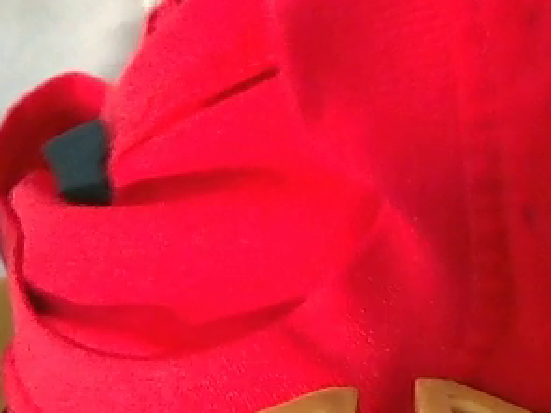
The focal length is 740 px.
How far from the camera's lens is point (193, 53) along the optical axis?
12.7 centimetres

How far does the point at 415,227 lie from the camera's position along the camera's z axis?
0.08 m

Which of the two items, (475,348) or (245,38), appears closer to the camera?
(475,348)

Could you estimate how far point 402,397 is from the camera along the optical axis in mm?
91

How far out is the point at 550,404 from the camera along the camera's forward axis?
7.7 cm

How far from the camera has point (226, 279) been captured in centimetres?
12.3

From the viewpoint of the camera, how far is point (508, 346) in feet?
0.26

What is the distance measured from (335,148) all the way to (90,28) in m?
0.20

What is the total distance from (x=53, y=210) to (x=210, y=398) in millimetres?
58

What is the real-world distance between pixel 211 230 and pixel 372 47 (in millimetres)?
51

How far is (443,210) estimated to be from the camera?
8.1cm

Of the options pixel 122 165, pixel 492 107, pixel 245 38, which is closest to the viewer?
pixel 492 107

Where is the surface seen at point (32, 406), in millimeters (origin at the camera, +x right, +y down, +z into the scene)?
(-48, 40, 161)

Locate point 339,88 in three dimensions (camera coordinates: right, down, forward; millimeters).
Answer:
(8, -14, 86)

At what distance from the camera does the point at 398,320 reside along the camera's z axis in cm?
9.0

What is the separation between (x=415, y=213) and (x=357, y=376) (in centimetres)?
2.5

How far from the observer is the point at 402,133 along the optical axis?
8.2 centimetres

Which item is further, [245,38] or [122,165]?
[122,165]

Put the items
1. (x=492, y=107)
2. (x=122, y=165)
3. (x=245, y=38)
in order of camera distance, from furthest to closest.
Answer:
(x=122, y=165) → (x=245, y=38) → (x=492, y=107)

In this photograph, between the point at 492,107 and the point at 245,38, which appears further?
the point at 245,38

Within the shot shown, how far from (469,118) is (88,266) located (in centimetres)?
9.0

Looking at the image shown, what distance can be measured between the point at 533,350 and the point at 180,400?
0.07m

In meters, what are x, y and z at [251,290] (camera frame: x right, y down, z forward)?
(-0.003, 0.013, 0.119)
